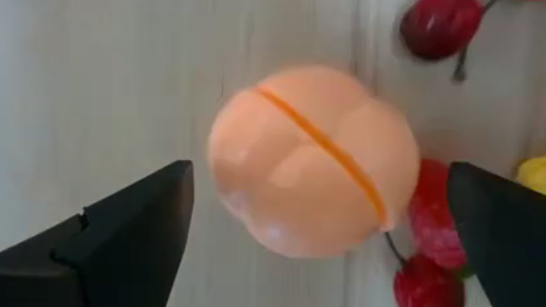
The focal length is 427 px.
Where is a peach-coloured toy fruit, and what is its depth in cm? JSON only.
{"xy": [313, 160], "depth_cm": 10.0}
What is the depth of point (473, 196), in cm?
9.3
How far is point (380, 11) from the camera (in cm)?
13.6
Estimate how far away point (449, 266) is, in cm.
13.0
